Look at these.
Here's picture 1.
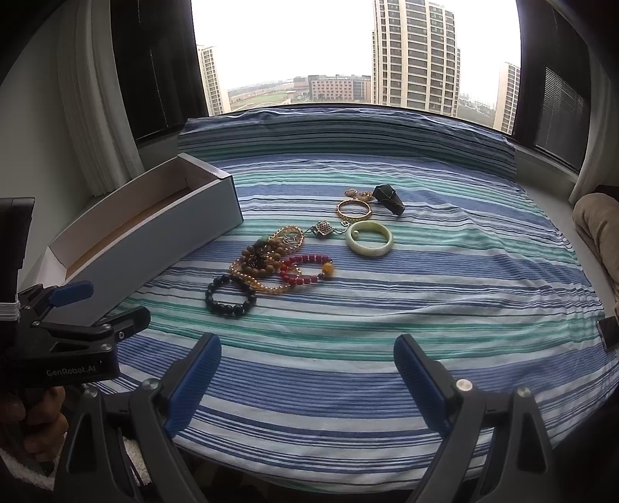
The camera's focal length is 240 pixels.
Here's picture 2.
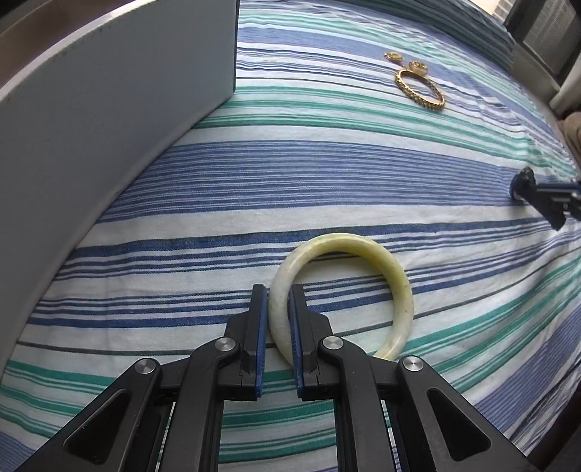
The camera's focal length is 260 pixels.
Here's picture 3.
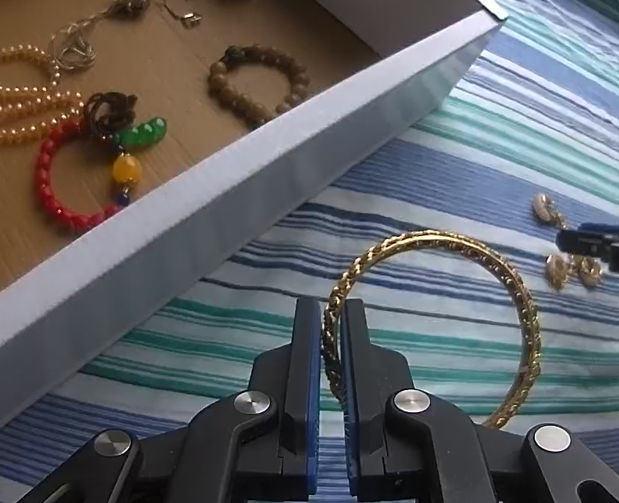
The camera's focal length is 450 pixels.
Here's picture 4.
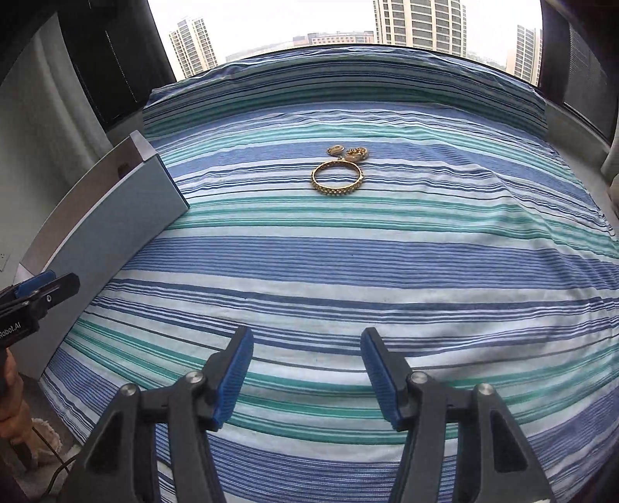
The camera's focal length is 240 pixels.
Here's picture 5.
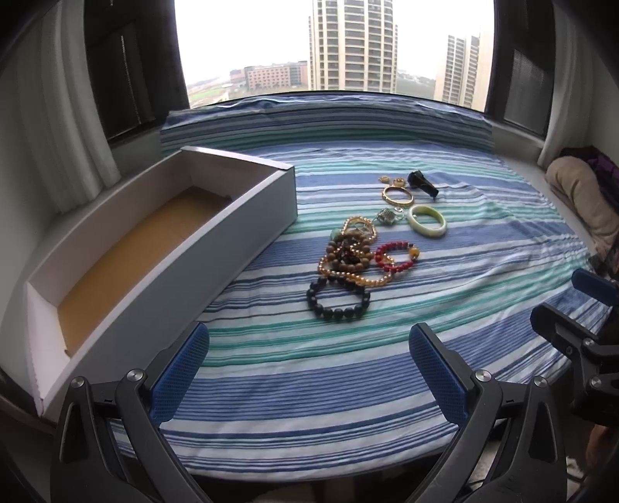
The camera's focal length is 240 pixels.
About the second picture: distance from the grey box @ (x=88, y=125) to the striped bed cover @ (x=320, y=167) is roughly fourteen centimetres
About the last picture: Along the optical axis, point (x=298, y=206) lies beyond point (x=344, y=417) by twenty-three centimetres.
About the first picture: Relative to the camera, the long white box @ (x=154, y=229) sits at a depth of thirty-one centimetres.
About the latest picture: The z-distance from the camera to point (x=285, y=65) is sixty-three centimetres.
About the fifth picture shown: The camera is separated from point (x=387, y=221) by thirty-nine centimetres.
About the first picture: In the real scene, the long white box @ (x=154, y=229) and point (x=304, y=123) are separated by fifty-four centimetres, point to point.
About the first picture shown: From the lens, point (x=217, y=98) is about seventy-two centimetres away.
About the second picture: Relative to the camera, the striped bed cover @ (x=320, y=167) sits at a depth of seventeen centimetres.
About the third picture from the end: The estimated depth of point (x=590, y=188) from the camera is thirty-seven centimetres.
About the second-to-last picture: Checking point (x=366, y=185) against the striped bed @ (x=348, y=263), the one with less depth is the striped bed @ (x=348, y=263).
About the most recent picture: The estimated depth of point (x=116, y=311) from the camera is eighteen centimetres.
